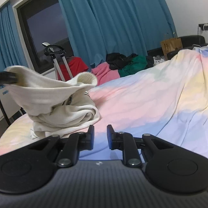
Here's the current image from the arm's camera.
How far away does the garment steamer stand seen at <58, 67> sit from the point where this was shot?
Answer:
111.5 centimeters.
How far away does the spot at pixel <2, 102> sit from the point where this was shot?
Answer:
103.1 centimeters.
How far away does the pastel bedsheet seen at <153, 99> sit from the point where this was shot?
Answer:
37.4 centimeters.
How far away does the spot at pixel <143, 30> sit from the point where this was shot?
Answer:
147.5 centimeters.
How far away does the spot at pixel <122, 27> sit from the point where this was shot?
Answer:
146.4 centimeters.
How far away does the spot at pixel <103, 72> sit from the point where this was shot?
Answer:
145.1 centimeters.
